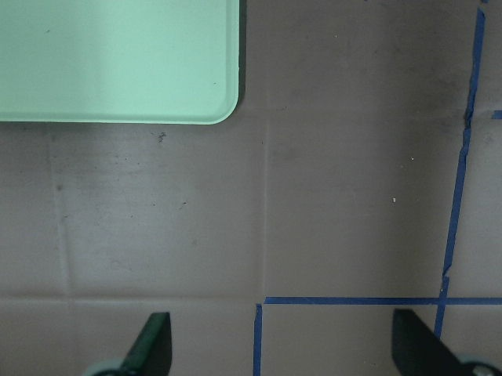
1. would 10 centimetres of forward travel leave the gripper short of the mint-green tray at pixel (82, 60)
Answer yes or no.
yes
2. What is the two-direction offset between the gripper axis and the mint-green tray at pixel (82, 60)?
left by 0.199 metres / up by 0.172 metres
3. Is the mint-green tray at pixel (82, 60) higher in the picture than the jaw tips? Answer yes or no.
yes
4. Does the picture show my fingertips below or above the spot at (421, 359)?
above
